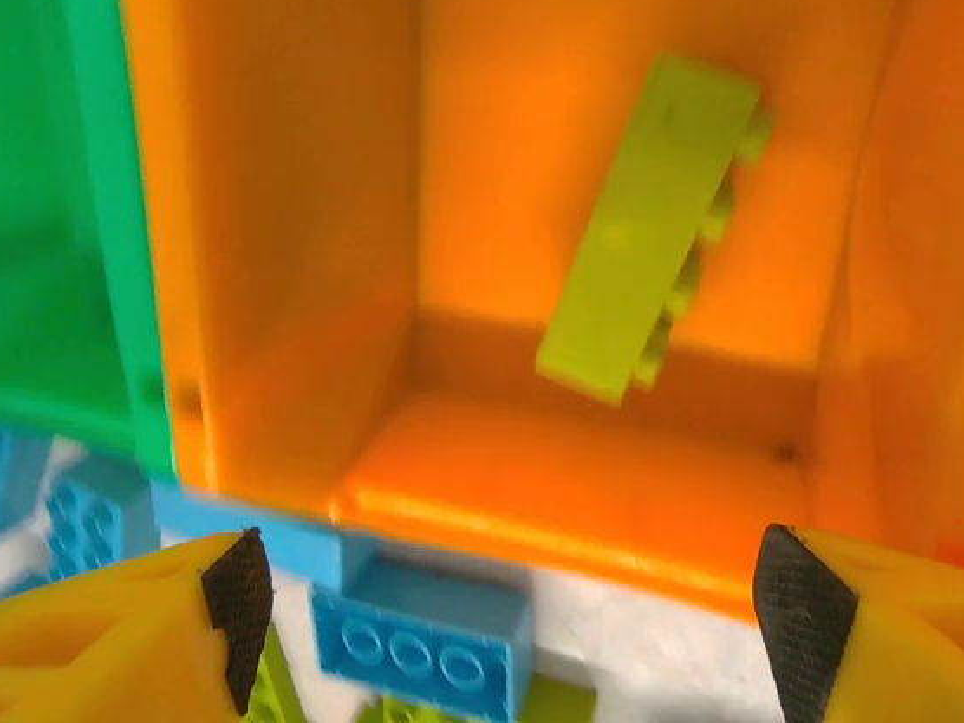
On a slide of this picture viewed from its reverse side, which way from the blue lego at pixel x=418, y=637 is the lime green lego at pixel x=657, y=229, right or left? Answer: left
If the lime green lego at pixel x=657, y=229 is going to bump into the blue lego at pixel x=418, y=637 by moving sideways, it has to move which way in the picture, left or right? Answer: left
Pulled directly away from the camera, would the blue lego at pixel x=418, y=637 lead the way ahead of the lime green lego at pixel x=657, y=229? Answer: yes
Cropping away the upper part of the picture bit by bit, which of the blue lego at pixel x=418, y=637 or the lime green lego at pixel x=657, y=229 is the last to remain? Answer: the blue lego
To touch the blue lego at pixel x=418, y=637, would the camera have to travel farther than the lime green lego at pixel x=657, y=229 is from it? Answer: yes
